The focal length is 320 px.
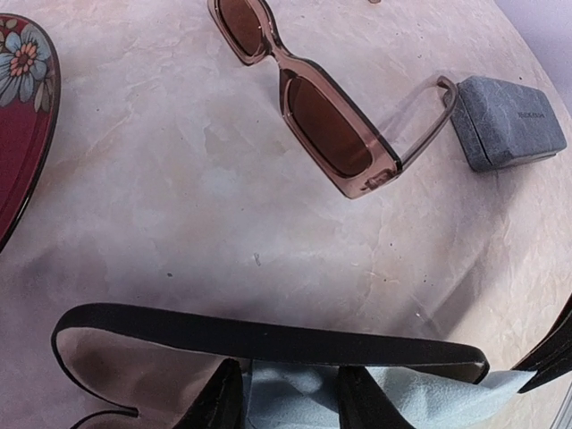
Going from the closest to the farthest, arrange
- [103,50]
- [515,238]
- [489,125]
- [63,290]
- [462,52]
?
[63,290]
[103,50]
[489,125]
[515,238]
[462,52]

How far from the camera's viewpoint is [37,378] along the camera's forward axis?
0.289 ft

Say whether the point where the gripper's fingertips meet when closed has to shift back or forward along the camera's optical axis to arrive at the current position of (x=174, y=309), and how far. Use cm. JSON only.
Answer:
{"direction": "forward", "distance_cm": 2.2}

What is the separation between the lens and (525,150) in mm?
177

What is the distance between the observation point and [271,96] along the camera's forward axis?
0.155m

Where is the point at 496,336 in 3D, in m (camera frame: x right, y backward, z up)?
(0.142, -0.171, -0.082)

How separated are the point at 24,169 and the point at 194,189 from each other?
7.3 cm

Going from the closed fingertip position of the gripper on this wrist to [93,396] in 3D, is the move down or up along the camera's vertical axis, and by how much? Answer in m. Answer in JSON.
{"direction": "down", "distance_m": 0.022}

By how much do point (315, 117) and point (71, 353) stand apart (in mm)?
141

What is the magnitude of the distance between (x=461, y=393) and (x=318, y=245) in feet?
0.296

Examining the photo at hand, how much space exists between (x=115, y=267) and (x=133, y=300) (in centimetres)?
1.5

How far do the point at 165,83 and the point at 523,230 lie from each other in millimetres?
273

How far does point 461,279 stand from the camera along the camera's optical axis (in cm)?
16.9

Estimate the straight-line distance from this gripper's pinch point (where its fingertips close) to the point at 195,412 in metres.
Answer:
0.039

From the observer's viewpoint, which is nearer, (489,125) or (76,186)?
(76,186)

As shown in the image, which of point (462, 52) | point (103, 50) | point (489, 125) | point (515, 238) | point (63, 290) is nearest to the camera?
point (63, 290)

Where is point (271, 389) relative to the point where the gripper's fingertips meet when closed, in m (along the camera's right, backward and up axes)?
(-0.007, -0.011, -0.014)

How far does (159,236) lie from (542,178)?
334mm

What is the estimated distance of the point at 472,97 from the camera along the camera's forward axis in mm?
180

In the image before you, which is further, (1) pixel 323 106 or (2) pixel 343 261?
(2) pixel 343 261

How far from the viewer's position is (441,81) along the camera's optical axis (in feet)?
0.665

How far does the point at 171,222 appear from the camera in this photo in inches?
4.89

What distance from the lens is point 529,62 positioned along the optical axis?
32.9 centimetres

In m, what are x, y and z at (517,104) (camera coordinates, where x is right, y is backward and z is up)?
(0.184, -0.193, 0.088)

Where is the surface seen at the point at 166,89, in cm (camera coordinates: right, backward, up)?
(-5.8, -13.8, 6.1)

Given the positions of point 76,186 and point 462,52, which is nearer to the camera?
point 76,186

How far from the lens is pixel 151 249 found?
0.119 meters
